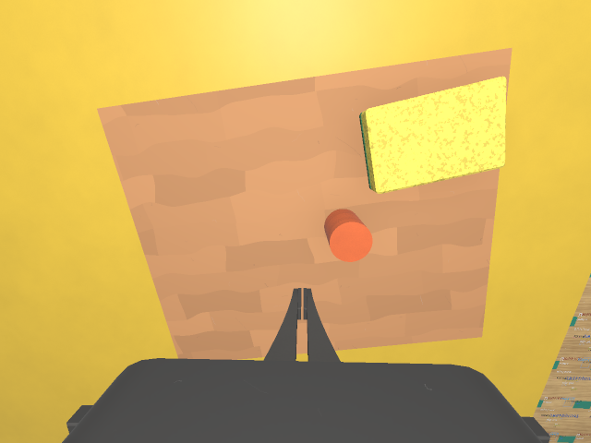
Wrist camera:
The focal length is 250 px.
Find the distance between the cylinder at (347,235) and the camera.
0.201 m
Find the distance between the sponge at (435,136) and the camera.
0.197 m
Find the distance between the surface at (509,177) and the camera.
0.229 m
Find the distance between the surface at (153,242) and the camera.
0.252 m
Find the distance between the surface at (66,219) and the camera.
0.247 m
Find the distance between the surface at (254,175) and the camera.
0.232 m
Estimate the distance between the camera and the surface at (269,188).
0.235 m
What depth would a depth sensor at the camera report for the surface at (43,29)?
0.201 m
